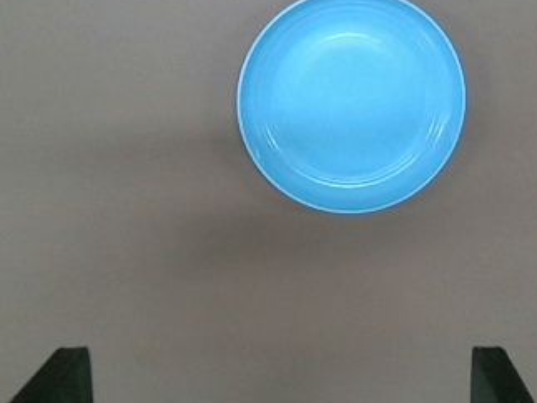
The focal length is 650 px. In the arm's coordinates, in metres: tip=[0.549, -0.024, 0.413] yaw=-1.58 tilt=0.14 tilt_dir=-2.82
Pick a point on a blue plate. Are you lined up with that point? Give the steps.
Blue plate: pixel (349, 85)
Where the gripper would land: (291, 86)
Gap right in the image ≈ 0.051 m
Gap up in the image ≈ -0.001 m
Image right, in the arm's axes = (cos(yaw), sin(yaw)) = (cos(-1.58), sin(-1.58)) = (-0.009, -1.000)
Image up, in the arm's axes = (-sin(yaw), cos(yaw)) = (1.000, -0.009)
Move = gap right * image right + gap up * image up = 0.051 * (-0.009, -1.000) + (-0.001) * (1.000, -0.009) = (-0.001, -0.051) m
Goal = tip + move = (0.549, -0.024) + (-0.001, -0.051) = (0.548, -0.075) m
Distance to move = sqrt((-0.001)^2 + (-0.051)^2) = 0.051 m
Lined up (within 0.02 m)? 0.051 >= 0.02, so no
